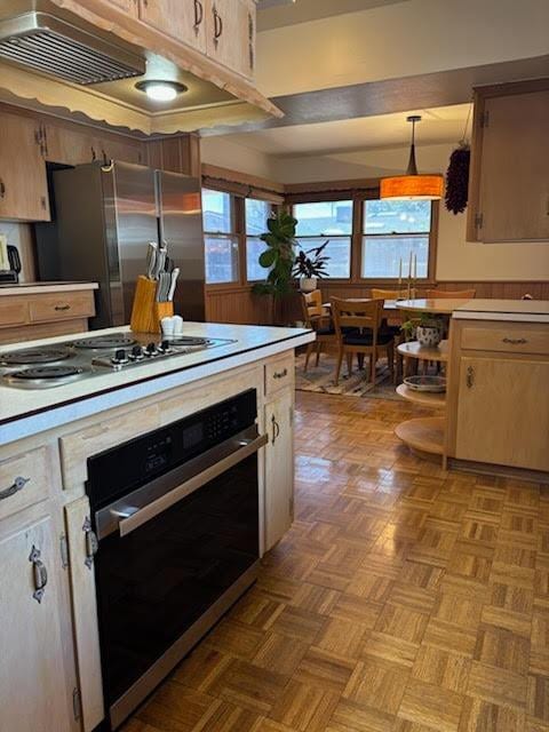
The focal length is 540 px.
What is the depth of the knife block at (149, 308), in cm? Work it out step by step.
Endpoints: (145, 275), (145, 334)
Actual size ≈ 22.3 cm
Apparent size = 334 − 275 = 59 px
Depth = focal length × actual size ÷ apparent size = 540 × 22.3 ÷ 59 = 204.1 cm
